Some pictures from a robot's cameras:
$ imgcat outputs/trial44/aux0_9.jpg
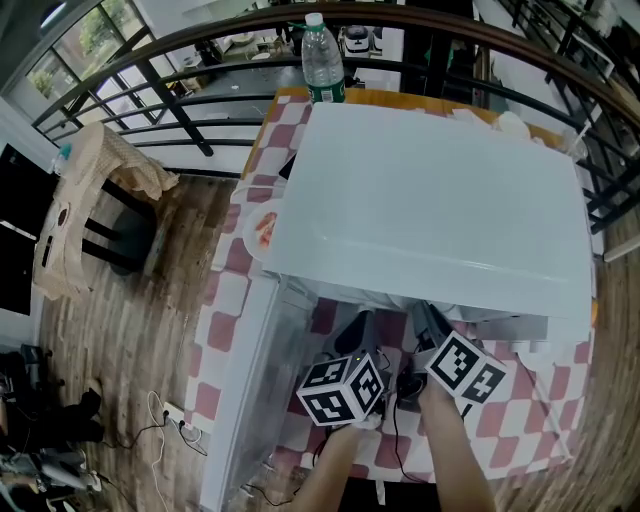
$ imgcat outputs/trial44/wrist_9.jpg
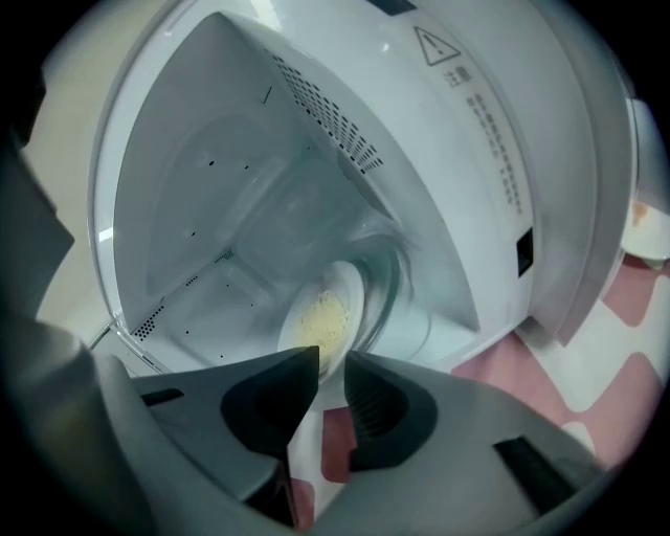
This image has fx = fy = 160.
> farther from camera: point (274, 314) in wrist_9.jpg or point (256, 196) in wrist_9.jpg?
Point (274, 314) in wrist_9.jpg.
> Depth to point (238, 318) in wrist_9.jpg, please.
10.3 in.
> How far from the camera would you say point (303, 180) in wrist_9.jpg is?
9.7 in.
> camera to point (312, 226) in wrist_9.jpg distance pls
11.3 in.
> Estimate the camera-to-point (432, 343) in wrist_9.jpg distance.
3.2 in.
